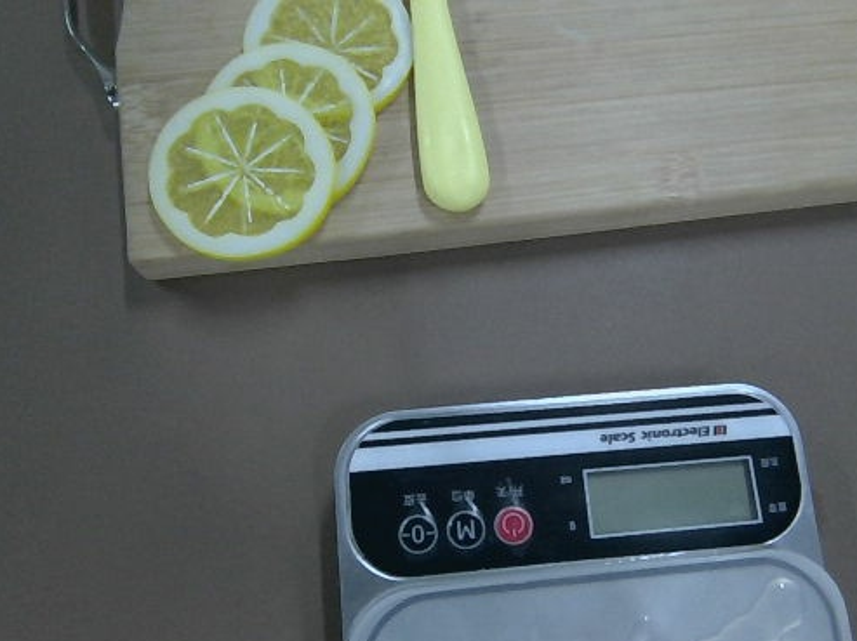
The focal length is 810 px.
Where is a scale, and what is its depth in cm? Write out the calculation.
Pixel: (550, 555)
Edges: (345, 631), (837, 590)
Size in the image = sqrt((837 - 345)**2 + (631 - 590)**2) = 494 px
Physical size ~ 14.1 cm
Depth = focal length * physical size / size in the image = 810 * 14.1 / 494 = 23.1 cm
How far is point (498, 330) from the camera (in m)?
0.28
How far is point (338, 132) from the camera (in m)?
0.27
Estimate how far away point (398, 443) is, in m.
0.25
